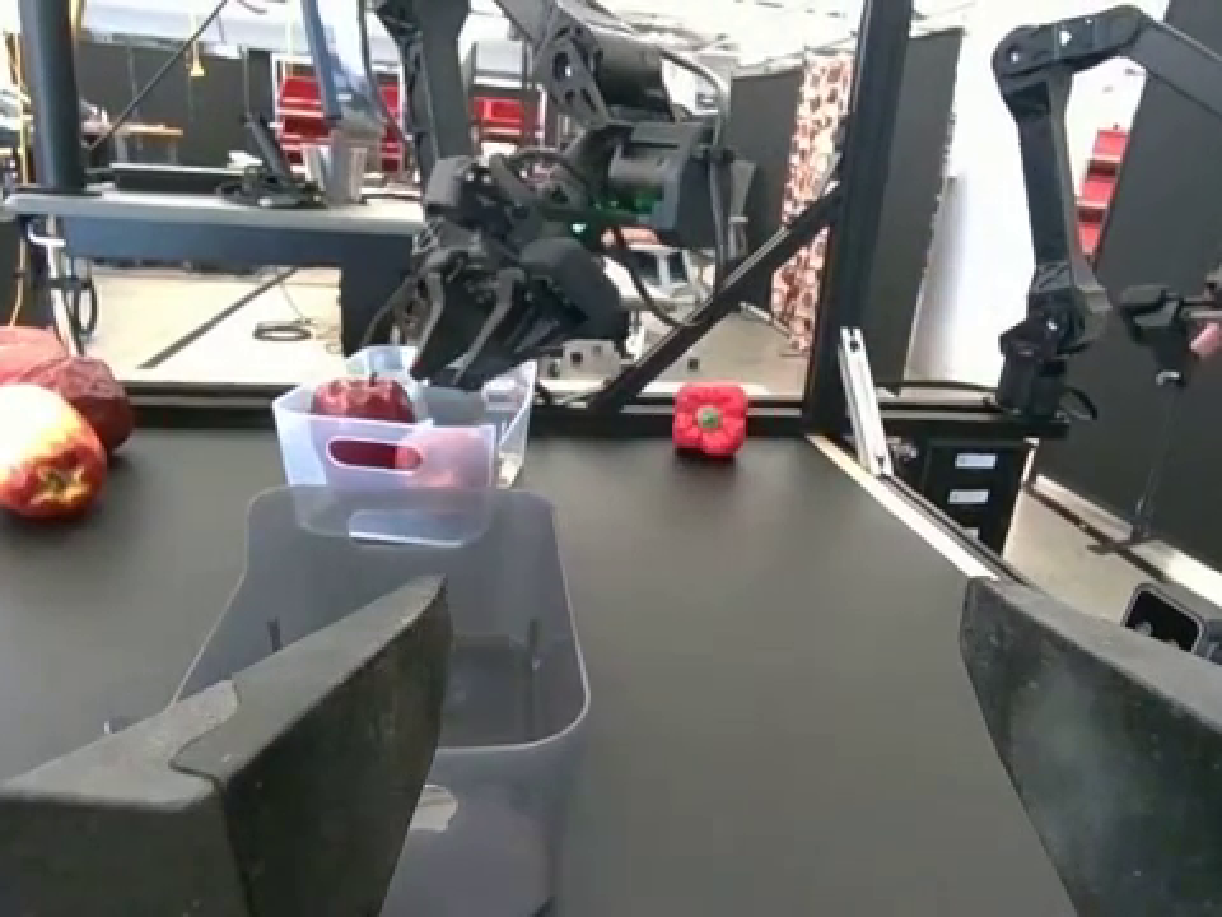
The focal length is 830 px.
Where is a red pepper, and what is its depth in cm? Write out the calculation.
Position in the image: (714, 403)
Edges: (675, 420), (744, 420)
Span in pixels = 744 - 675 = 69 px
Actual span ≈ 6.0 cm
Distance from the camera = focal length · actual span / span in pixels = 830 · 6.0 / 69 = 72.2 cm
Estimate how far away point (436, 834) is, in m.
0.246
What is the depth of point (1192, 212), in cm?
252.6
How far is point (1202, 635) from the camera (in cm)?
40.4
